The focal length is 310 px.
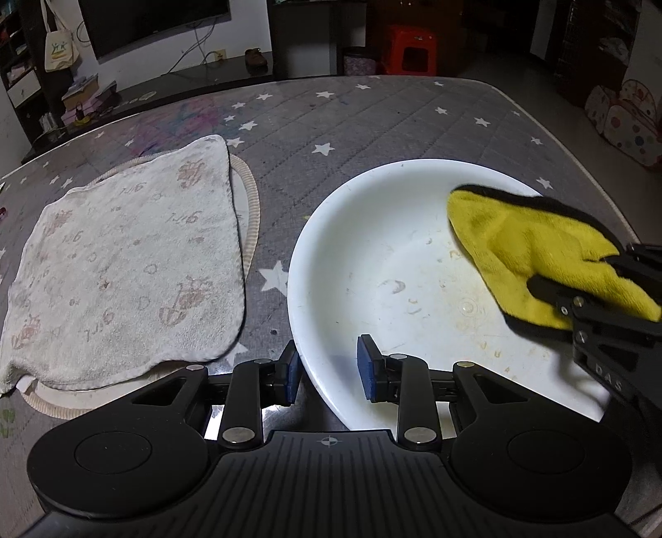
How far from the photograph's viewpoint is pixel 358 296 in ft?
0.636

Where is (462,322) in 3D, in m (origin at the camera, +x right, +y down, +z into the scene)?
(0.086, 0.033, 0.185)

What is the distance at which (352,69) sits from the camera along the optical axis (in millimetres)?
1582

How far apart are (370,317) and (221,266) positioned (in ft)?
0.376

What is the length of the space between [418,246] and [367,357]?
12.3cm

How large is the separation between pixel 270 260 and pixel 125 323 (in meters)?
0.125

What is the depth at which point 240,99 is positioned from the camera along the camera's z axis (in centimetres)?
39.8

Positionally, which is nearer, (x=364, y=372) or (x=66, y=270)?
(x=364, y=372)

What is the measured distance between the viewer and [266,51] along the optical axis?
164.3 cm

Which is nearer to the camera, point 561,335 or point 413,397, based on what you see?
point 413,397

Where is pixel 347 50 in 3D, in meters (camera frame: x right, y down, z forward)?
(0.116, -1.400, 1.591)

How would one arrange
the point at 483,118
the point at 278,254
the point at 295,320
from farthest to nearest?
the point at 483,118, the point at 278,254, the point at 295,320

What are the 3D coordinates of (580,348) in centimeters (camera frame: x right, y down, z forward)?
(13.4, 4.1, 12.1)

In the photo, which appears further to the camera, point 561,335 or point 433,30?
point 433,30

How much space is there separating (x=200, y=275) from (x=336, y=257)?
0.344 feet

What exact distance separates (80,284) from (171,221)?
0.109 metres

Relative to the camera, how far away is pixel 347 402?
0.124m

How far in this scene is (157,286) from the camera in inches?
8.42

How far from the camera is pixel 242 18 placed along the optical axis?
1466 mm

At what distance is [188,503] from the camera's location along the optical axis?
0.039 metres

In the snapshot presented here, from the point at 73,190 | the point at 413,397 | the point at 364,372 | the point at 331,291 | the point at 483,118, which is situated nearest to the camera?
the point at 413,397

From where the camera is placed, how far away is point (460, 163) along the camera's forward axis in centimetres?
22.3

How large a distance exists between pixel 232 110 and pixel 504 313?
1.336 ft
